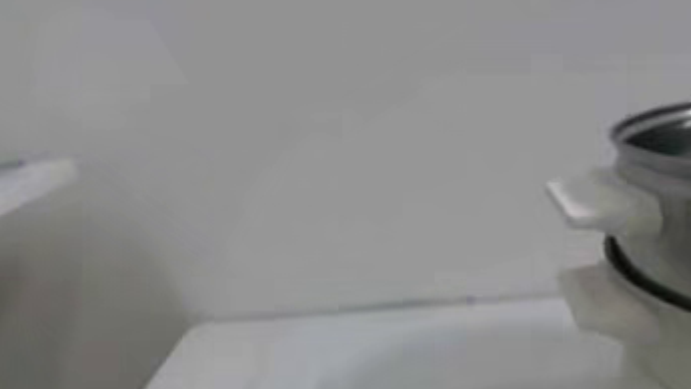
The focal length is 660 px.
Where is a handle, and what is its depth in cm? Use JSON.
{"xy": [603, 205], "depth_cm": 34.3}
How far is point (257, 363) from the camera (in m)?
0.659
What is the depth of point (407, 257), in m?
0.728
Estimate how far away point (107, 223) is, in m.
0.747
